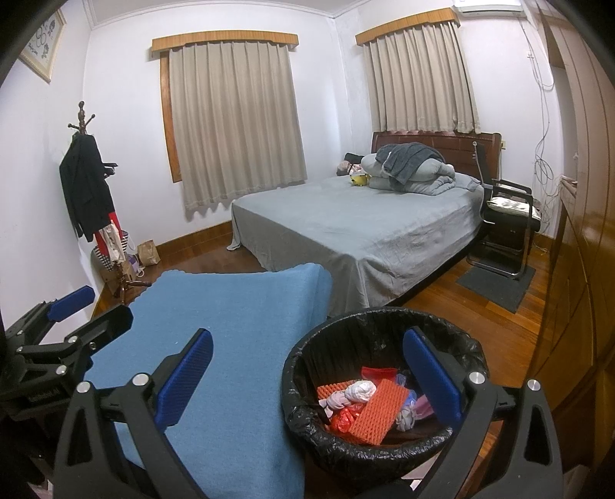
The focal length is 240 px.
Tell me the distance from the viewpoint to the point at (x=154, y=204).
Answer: I'd estimate 84.7 in.
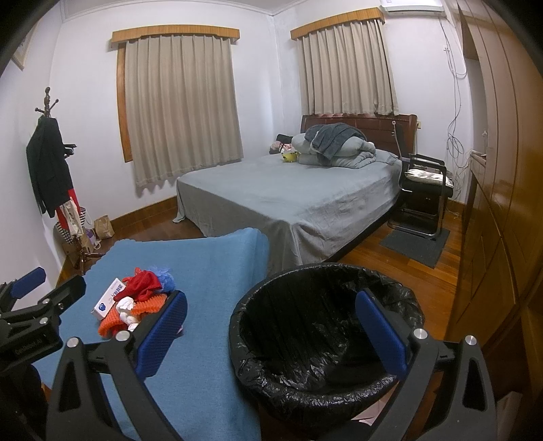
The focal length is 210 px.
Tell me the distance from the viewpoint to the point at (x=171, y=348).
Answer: I'd estimate 11.9 in.
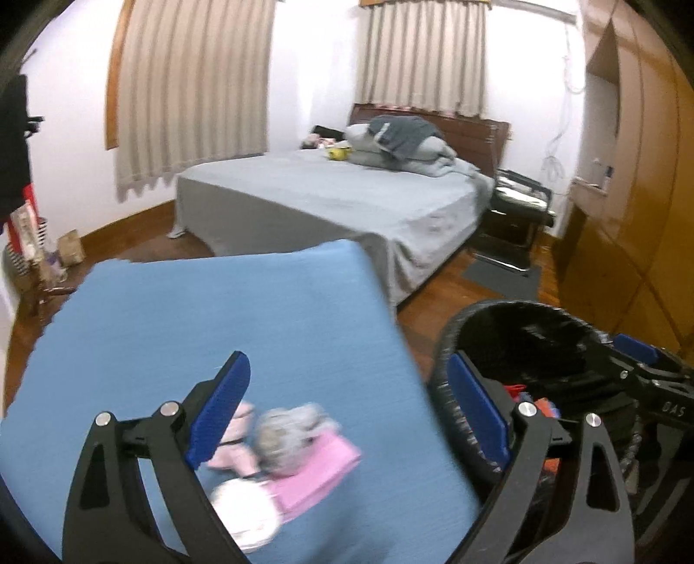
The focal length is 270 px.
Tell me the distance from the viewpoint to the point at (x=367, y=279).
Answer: I'd estimate 16.5 in.
